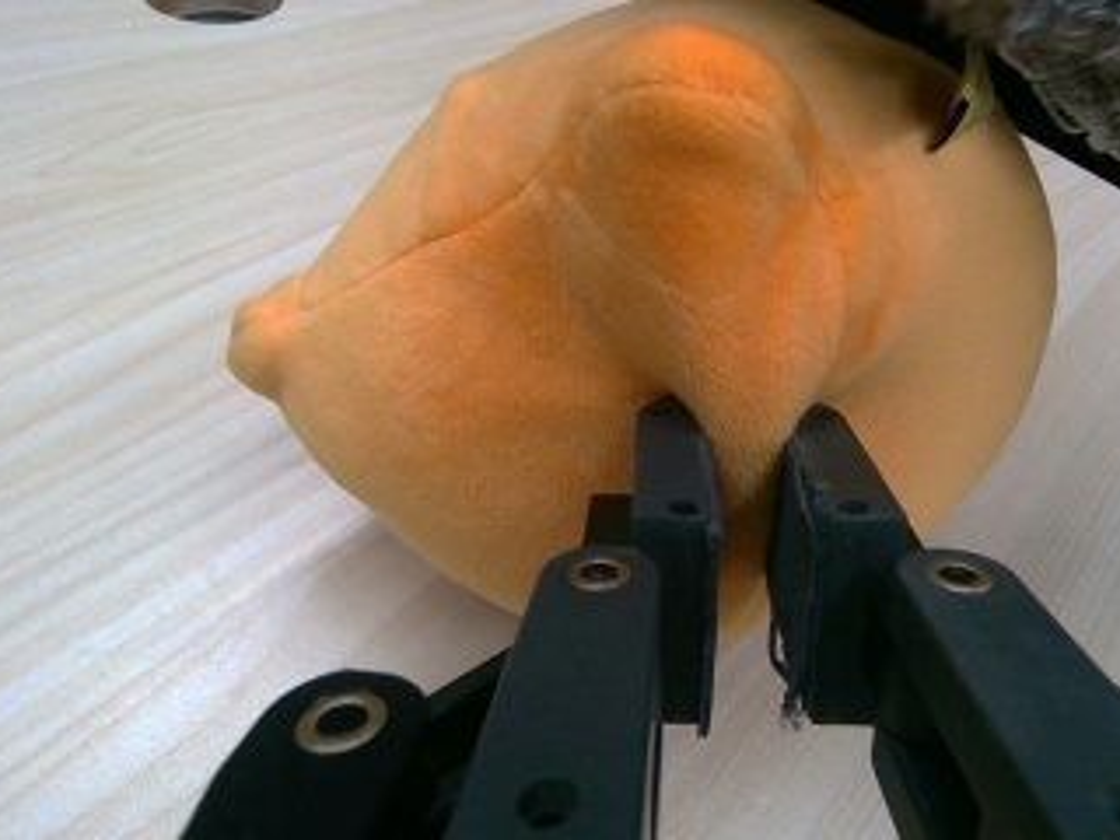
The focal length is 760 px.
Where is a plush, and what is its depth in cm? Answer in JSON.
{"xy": [677, 215], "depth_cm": 8.7}
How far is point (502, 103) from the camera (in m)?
0.10
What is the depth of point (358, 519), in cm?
17.1
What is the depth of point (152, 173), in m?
0.23
